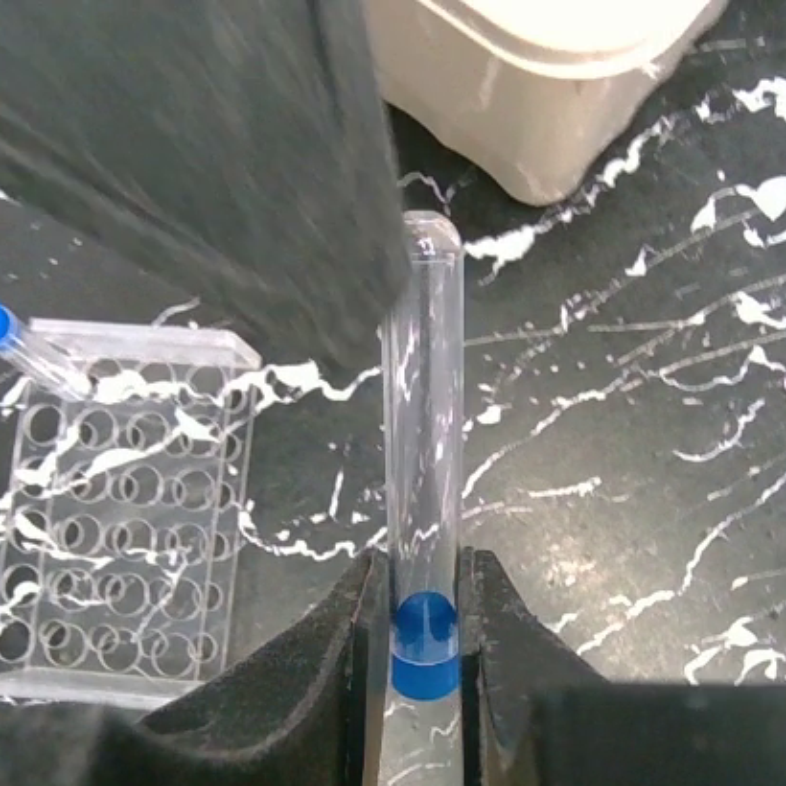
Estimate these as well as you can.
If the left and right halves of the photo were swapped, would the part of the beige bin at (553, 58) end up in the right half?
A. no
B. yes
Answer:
A
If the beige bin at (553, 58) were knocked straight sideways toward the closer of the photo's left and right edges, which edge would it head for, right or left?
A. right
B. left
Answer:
A
